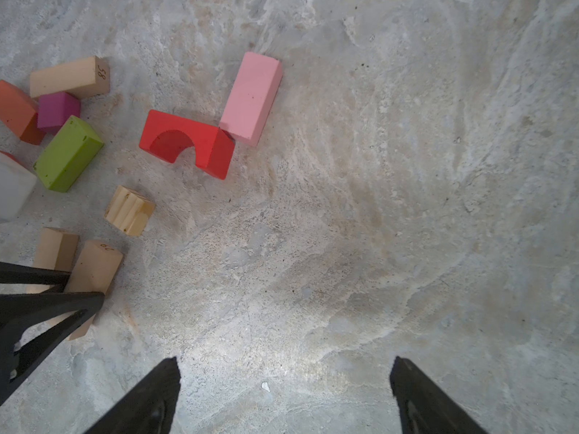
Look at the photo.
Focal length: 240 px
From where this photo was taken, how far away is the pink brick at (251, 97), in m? Around 0.190 m.
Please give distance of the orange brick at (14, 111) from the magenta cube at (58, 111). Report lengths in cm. Around 5.2 cm.
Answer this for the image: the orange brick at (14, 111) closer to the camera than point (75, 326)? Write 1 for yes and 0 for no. 0
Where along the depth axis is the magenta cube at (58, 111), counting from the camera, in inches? Around 8.8 in.
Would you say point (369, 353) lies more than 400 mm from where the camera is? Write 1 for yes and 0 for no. 0
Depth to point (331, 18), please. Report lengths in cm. Around 20.3 cm.
